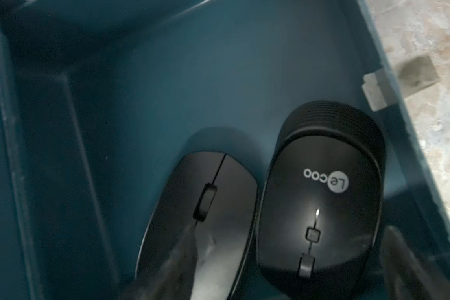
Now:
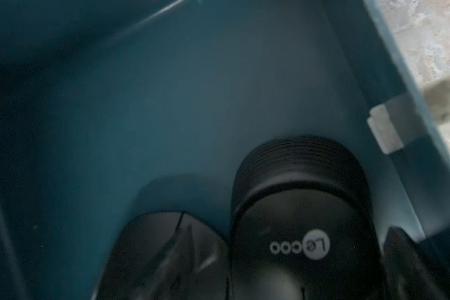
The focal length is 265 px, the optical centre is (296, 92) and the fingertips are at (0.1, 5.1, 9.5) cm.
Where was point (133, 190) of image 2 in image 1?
[184, 135]
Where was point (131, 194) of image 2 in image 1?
[183, 139]
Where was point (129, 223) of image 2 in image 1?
[182, 158]
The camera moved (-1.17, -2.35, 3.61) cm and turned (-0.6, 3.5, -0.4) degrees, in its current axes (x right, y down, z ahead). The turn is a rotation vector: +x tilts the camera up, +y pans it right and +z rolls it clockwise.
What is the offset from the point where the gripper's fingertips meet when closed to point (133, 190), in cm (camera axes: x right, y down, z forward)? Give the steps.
In image 1: (184, 135)
Lens distortion: small
Without the rotation = (184, 135) rotated by (0.6, -3.5, 0.4) degrees = (164, 132)
Parallax in y = 132 − 190 = -58 px
Pixels from centre = 132 − 92 = 40 px
Depth = (focal length × move down − pixels from centre × move ahead) ÷ parallax = (265 × (-2.35) − 40 × 3.61) ÷ (-58) = (-622.75 − 144.4) ÷ (-58) = -767.15 ÷ (-58) = 13.2 cm
Right of the camera ≈ -8.1 cm
Down from the camera ≈ 4.5 cm
Offset = (right, down, depth) − fingertips = (-8.1, 4.5, 13.2) − (0.1, 5.1, 9.5) = (-8.2, -0.6, 3.7) cm
Would closing now pinch that exact spot? no
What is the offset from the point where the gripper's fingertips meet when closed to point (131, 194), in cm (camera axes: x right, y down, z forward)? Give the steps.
In image 1: (183, 139)
Lens distortion: small
Without the rotation = (183, 139) rotated by (0.6, -3.5, 0.4) degrees = (163, 137)
Parallax in y = 137 − 194 = -57 px
Pixels from centre = 137 − 92 = 45 px
Depth = (focal length × move down − pixels from centre × move ahead) ÷ parallax = (265 × (-2.35) − 45 × 3.61) ÷ (-57) = (-622.75 − 162.45) ÷ (-57) = -785.2 ÷ (-57) = 13.8 cm
Right of the camera ≈ -8.6 cm
Down from the camera ≈ 5.0 cm
Offset = (right, down, depth) − fingertips = (-8.6, 5.0, 13.8) − (0.1, 5.1, 9.5) = (-8.7, -0.1, 4.3) cm
Would closing now pinch that exact spot? no
